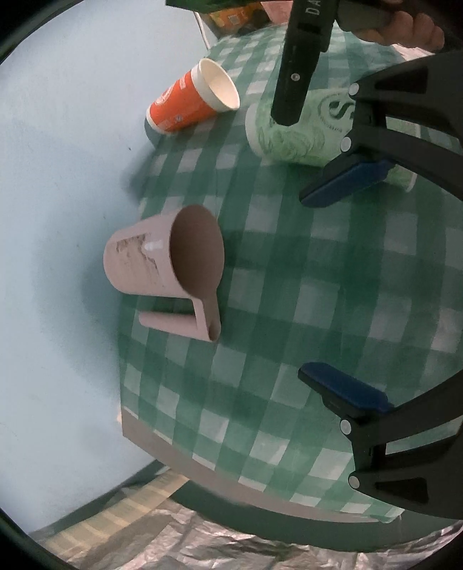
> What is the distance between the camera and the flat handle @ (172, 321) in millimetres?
196 millimetres
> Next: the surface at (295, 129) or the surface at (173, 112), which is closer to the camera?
the surface at (295, 129)
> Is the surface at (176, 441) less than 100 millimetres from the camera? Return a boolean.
false
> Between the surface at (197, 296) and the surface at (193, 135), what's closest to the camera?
the surface at (197, 296)
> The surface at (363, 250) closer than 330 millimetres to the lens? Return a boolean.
true
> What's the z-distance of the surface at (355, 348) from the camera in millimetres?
146 millimetres
